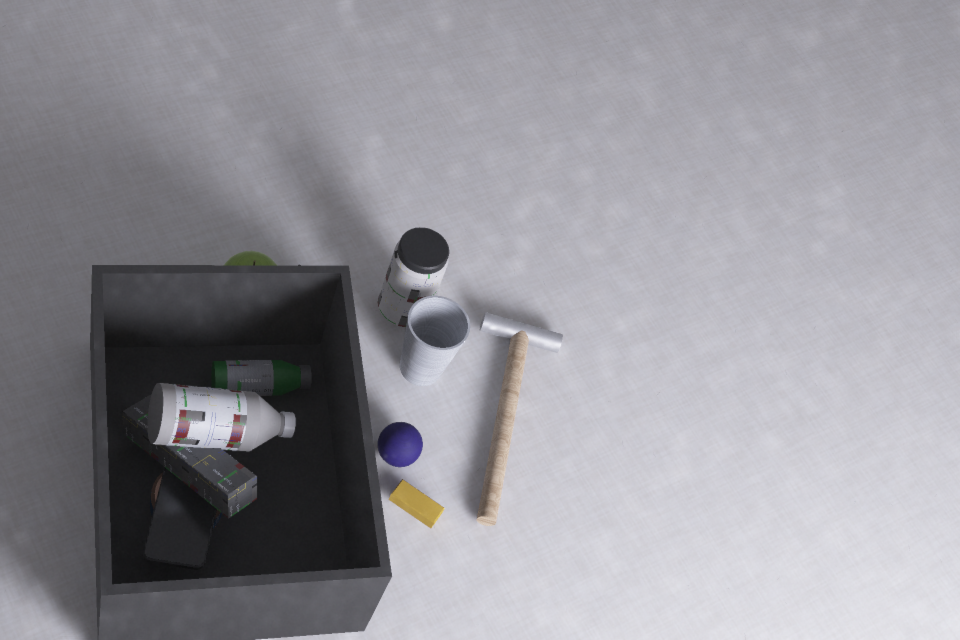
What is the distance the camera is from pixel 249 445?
5.229 ft

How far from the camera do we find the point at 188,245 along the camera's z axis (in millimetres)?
1841

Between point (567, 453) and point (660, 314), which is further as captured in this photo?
point (660, 314)

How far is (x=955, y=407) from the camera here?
6.612 ft

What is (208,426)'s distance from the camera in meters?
1.561

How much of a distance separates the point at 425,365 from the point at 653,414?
33.6cm

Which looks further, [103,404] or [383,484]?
[383,484]

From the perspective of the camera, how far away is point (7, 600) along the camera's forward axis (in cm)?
153.4

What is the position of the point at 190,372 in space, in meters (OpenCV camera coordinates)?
(-0.363, 0.066, 1.737)

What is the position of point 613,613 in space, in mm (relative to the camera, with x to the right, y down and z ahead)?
(164, 362, 1706)

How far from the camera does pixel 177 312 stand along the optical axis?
1.685 metres

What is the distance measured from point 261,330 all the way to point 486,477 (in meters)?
0.340

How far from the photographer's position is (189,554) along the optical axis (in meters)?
1.548

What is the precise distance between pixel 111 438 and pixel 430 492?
1.293ft

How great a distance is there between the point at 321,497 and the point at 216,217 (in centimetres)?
43.3

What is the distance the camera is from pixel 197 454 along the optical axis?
5.176 ft

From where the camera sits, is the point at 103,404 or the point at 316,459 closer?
the point at 103,404
